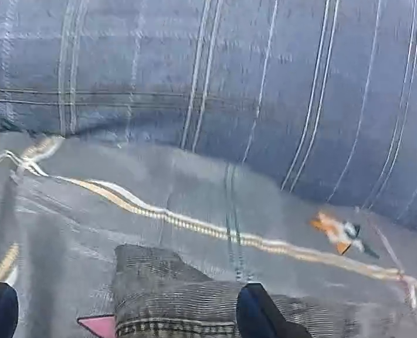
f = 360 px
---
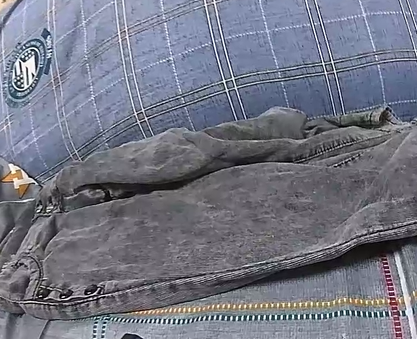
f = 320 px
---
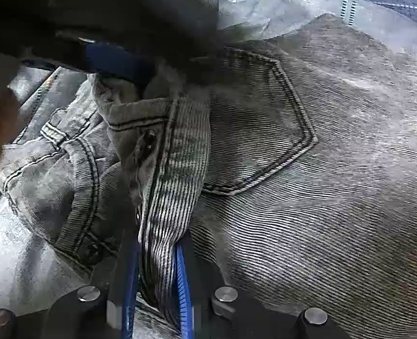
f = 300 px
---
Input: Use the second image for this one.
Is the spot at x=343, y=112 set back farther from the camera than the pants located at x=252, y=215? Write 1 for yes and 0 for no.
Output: 1
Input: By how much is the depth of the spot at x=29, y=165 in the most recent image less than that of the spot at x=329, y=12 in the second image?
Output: 26.8 centimeters
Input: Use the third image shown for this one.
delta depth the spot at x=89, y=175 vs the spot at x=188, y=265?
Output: 7.4 centimeters
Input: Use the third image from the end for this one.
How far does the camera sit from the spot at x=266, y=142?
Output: 48.4 centimeters
